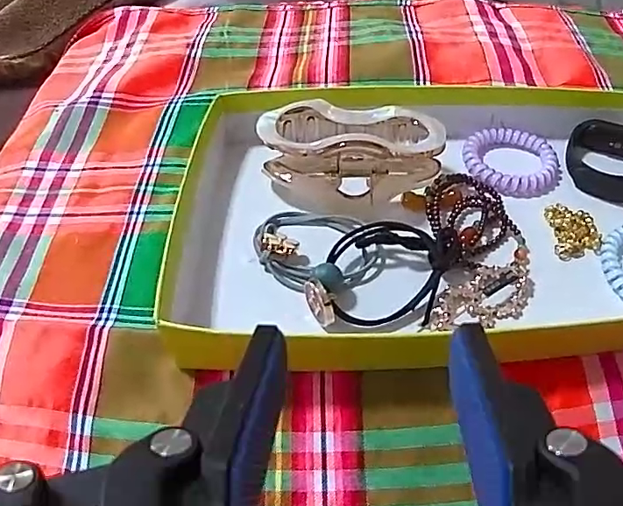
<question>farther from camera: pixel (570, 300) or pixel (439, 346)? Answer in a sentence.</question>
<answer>I'd go with pixel (570, 300).</answer>
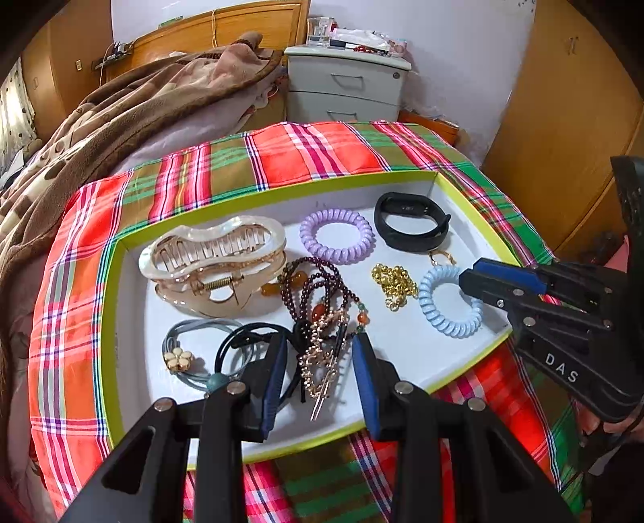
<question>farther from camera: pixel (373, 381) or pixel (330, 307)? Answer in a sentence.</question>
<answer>I'd go with pixel (330, 307).</answer>
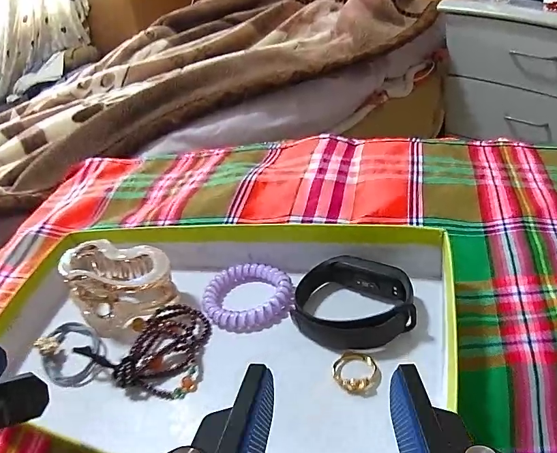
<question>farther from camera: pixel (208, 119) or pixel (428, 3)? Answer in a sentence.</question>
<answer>I'd go with pixel (428, 3).</answer>
